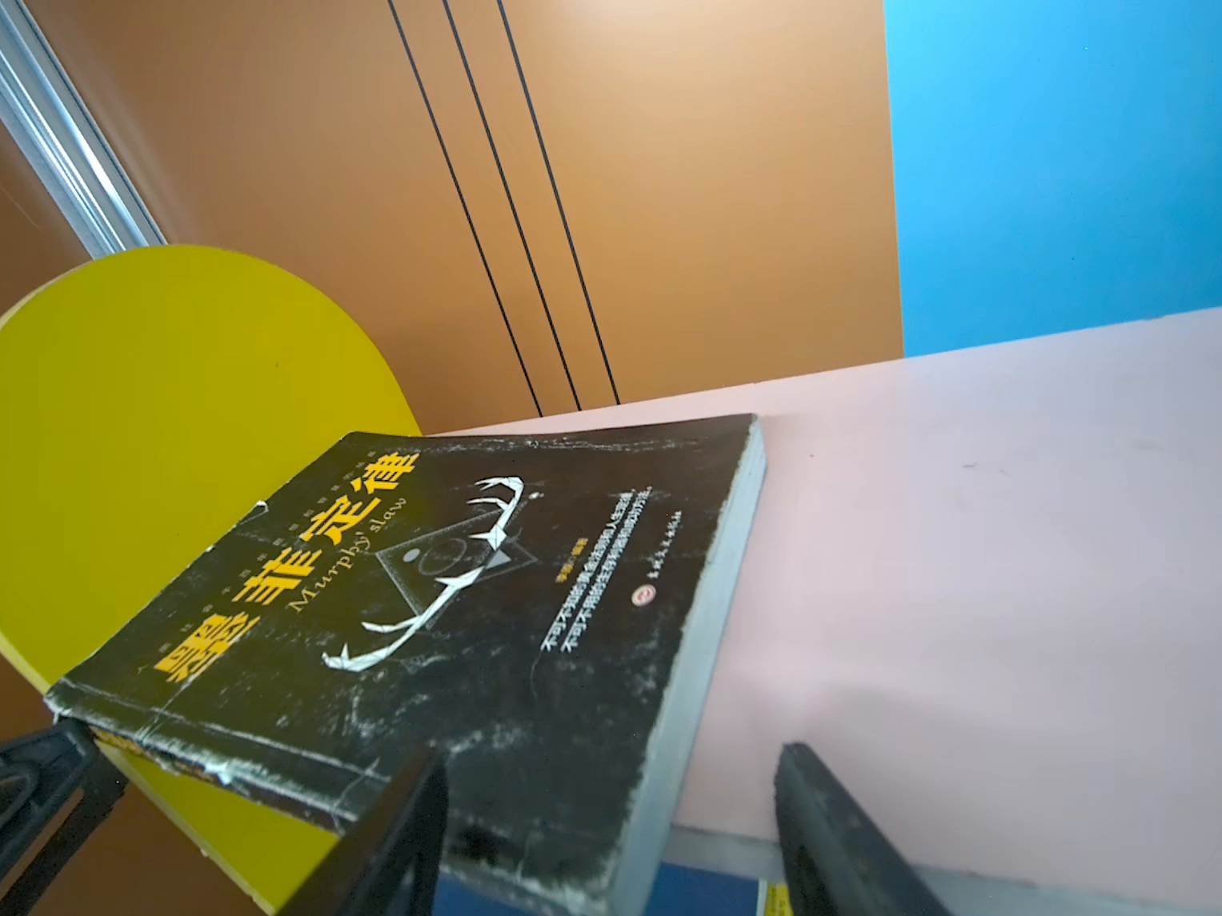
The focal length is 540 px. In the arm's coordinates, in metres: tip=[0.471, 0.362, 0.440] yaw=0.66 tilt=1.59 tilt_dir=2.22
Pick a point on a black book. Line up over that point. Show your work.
Black book: pixel (470, 594)
Where the gripper would land: (603, 773)
Gap right in the image ≈ -0.036 m
Gap up in the image ≈ 0.055 m
Image right, in the arm's axes = (cos(yaw), sin(yaw)) = (cos(0.66), sin(0.66)) = (0.790, 0.613)
Image up, in the arm's axes = (-sin(yaw), cos(yaw)) = (-0.613, 0.790)
Move = gap right × image right + gap up × image up = -0.036 × (0.790, 0.613) + 0.055 × (-0.613, 0.790) = (-0.062, 0.021) m
Target = tip + move = (0.471, 0.362) + (-0.062, 0.021) = (0.409, 0.383) m
Length of the move = √((-0.062)² + 0.021²) = 0.065 m
Already lined up (within 0.02 m)? 0.065 ≥ 0.02, so no
